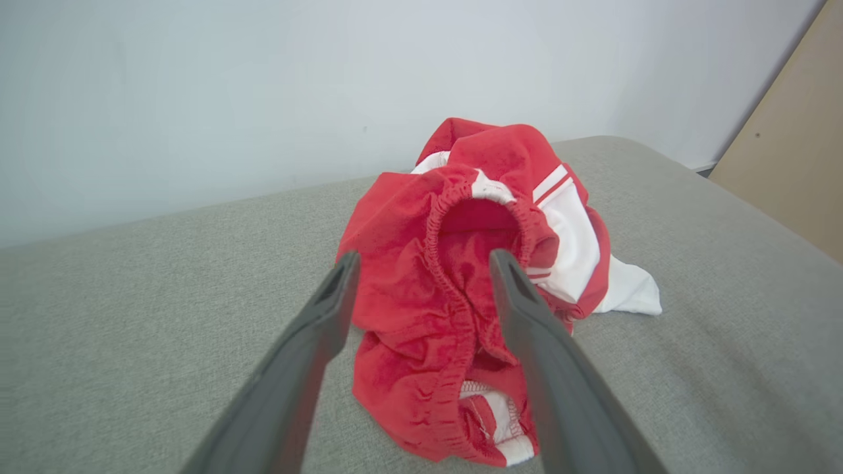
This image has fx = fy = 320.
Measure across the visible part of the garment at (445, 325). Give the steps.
Real span ~ 22.1 cm
Opposite edges: (358, 399), (587, 205)
Apparent span = sqrt((587 - 358)**2 + (399 - 205)**2) = 300 px
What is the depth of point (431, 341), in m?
0.193
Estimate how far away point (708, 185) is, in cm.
45.8
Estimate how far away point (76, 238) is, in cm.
29.6
